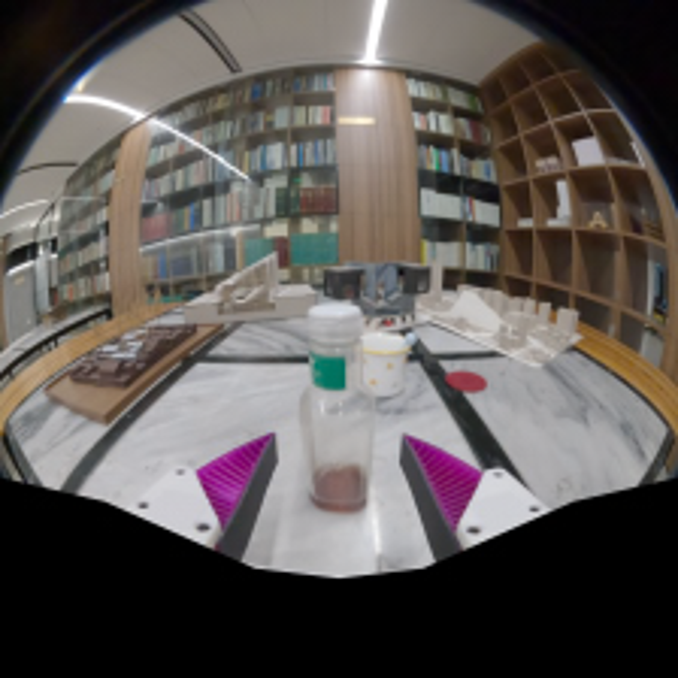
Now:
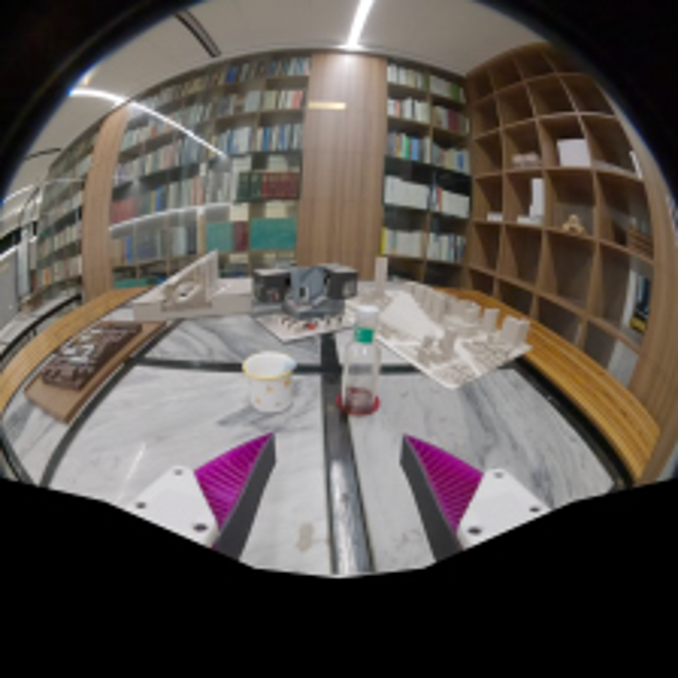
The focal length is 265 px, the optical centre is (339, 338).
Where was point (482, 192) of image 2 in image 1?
[510, 199]
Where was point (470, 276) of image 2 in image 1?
[507, 284]
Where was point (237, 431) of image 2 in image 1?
[354, 416]
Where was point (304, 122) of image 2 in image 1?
[336, 137]
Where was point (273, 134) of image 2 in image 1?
[307, 150]
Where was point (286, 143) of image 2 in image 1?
[320, 158]
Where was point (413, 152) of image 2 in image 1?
[443, 164]
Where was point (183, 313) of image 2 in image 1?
[241, 316]
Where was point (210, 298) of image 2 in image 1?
[273, 299]
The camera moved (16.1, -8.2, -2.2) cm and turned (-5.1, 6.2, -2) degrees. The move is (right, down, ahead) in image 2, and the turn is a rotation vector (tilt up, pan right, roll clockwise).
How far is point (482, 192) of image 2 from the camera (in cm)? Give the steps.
Same point in image 1: (510, 199)
Lens distortion: too large to triangulate
Estimated depth: about 209.6 cm
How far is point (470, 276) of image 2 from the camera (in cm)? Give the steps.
Same point in image 1: (507, 284)
Lens distortion: too large to triangulate
Estimated depth: about 250.1 cm
